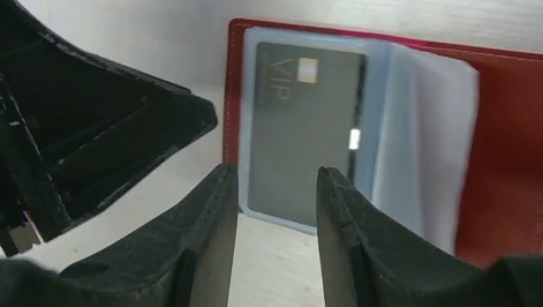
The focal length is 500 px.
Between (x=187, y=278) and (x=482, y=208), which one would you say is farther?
(x=482, y=208)

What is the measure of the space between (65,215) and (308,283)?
0.143 meters

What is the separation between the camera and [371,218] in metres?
0.099

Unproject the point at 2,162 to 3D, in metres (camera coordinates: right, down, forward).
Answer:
(-0.083, 0.002, 0.157)

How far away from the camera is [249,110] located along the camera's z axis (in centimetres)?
25.1

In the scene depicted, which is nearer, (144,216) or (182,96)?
(182,96)

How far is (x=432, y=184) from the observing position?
0.747ft

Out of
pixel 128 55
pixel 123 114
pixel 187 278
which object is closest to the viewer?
pixel 187 278

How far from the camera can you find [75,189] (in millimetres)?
184

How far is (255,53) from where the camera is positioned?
23.8 centimetres

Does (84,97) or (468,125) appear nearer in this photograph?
(84,97)

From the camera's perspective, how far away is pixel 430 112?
0.720 feet

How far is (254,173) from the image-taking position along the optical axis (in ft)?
0.840

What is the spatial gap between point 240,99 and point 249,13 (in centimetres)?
4.5

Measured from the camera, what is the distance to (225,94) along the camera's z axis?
0.875 ft

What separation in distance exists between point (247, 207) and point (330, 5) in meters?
0.111

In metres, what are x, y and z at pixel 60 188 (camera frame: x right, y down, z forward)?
(-0.074, 0.012, 0.178)

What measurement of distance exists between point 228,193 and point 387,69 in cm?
12.3

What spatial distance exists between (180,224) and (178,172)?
8.04 inches

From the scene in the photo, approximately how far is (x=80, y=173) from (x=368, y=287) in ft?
0.469

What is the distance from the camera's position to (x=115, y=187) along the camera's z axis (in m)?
0.191

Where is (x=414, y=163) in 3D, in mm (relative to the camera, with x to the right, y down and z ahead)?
(66, 4, 229)

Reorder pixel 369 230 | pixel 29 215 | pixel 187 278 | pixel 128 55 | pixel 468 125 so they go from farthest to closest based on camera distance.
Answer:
1. pixel 128 55
2. pixel 468 125
3. pixel 29 215
4. pixel 369 230
5. pixel 187 278
